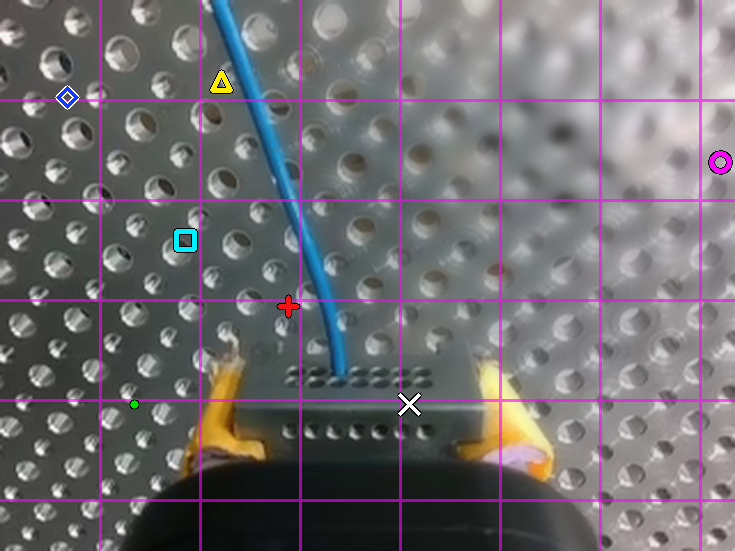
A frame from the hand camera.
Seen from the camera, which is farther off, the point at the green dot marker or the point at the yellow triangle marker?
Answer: The point at the green dot marker
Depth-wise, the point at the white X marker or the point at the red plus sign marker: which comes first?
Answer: The point at the white X marker
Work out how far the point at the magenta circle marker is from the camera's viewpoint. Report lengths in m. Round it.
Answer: Approximately 0.20 m
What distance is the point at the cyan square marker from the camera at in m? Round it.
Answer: Approximately 0.22 m
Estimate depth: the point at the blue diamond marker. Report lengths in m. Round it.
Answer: Approximately 0.20 m
